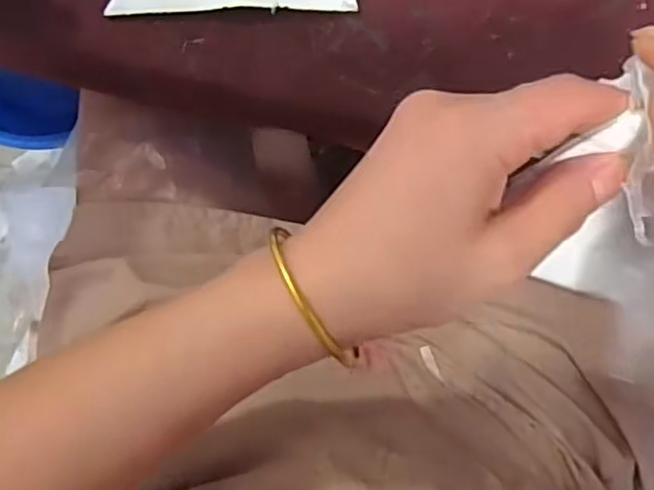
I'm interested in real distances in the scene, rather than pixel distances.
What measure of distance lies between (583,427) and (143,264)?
0.277 meters

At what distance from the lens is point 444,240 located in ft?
0.686

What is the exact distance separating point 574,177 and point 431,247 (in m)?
0.060

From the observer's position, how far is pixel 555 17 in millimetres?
338

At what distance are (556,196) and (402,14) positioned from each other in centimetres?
15.1

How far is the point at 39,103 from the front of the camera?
0.735 meters

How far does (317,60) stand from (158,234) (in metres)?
0.156

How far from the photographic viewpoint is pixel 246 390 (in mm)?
237

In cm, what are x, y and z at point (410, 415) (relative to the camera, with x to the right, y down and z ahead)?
(4.2, 8.8, 37.0)

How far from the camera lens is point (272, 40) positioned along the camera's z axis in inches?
13.09

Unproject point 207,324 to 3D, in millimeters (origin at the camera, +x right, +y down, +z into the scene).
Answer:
(-42, 26, 226)

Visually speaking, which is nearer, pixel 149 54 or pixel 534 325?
pixel 149 54

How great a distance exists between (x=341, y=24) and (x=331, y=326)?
17.6 centimetres

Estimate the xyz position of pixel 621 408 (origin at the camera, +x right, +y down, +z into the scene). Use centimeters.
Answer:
(17.1, 9.4, 43.3)

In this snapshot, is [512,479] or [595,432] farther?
[595,432]

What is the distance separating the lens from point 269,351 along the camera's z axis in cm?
23.3

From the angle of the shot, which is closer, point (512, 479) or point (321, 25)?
point (321, 25)

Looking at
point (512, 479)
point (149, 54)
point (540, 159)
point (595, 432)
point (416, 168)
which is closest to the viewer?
point (416, 168)

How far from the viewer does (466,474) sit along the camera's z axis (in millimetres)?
360

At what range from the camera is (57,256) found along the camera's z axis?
1.444ft

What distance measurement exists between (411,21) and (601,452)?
0.271m

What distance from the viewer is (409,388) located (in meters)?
0.399

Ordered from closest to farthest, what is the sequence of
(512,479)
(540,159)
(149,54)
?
(540,159) < (149,54) < (512,479)
